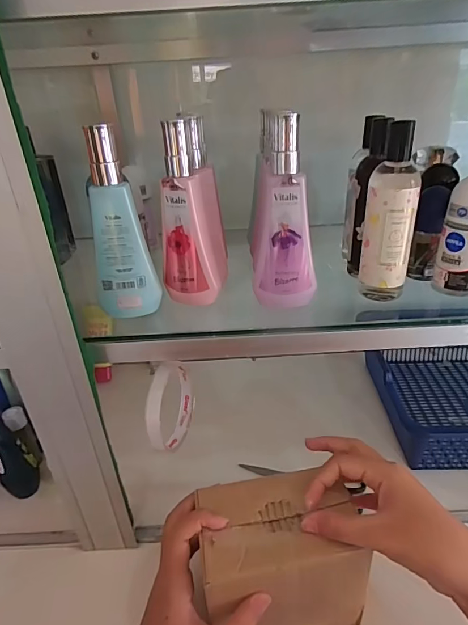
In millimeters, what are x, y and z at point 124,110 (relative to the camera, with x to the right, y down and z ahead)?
(-146, -268, 526)

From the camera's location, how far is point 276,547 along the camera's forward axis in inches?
12.22

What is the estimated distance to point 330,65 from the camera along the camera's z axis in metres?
0.530

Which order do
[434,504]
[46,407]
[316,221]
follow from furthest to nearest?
[316,221] > [46,407] > [434,504]

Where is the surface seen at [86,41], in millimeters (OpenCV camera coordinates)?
(-172, -317, 464)

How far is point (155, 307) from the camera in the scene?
365mm

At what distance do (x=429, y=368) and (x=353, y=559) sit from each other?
1.472 feet

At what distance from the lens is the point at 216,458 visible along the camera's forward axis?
551 mm

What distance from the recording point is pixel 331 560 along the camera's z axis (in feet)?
0.982

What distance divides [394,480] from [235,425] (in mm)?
314

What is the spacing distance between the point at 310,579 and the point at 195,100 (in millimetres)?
568

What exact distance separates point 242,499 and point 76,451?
156 millimetres

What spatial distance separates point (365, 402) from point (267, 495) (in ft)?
1.025

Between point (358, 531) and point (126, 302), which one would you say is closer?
point (358, 531)

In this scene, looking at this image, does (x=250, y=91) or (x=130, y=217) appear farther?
(x=250, y=91)

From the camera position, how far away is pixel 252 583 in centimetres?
29.4

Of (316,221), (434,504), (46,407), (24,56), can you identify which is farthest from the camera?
(316,221)

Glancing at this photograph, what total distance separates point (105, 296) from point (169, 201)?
100mm

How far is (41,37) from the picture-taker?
43.7cm

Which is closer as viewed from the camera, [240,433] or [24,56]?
[24,56]

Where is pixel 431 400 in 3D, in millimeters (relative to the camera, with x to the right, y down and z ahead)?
(299, 133, 600)

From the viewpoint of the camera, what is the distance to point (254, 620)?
29.3 centimetres

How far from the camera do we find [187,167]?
1.085 feet
